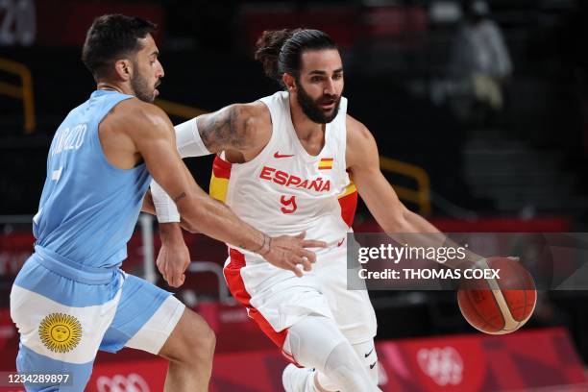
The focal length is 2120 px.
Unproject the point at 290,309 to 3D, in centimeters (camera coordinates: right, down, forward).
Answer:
(-2, 55, 1025)

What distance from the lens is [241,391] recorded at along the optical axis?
1517 centimetres

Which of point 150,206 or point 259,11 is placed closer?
point 150,206

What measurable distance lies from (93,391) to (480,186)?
13681mm

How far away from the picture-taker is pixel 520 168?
28.0 metres

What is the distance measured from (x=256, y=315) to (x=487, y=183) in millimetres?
16828

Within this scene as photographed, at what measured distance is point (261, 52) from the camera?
11008 mm

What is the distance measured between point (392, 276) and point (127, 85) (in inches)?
277

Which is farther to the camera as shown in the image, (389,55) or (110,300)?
(389,55)

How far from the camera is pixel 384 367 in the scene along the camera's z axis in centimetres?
1659

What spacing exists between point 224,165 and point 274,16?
56.6 ft

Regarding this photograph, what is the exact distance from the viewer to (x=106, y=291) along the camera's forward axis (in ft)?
30.2

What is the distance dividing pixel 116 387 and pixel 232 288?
3.23m

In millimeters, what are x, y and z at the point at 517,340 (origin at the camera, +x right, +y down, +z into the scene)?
(1919, 1242, 18219)

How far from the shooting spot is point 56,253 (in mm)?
8984

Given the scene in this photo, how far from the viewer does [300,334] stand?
396 inches

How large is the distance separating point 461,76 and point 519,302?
17.6 m

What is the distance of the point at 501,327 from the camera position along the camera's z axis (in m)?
10.5

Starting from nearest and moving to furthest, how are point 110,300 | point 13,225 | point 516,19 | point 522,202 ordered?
point 110,300
point 13,225
point 522,202
point 516,19

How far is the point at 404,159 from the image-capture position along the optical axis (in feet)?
76.9

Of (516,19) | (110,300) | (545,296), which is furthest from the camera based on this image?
(516,19)

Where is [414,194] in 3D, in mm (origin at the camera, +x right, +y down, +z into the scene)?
(1300, -16, 22875)

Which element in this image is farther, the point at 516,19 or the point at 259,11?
the point at 516,19
